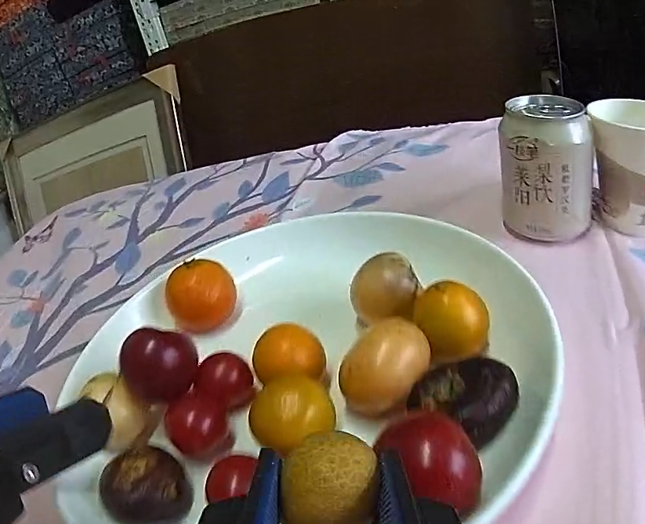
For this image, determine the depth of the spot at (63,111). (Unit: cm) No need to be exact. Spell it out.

One hundred eighteen centimetres

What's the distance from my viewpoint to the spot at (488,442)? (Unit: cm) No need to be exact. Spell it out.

Seventeen centimetres

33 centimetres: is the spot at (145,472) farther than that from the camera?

Nope

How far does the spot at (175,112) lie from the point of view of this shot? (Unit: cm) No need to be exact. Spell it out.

One hundred ten centimetres

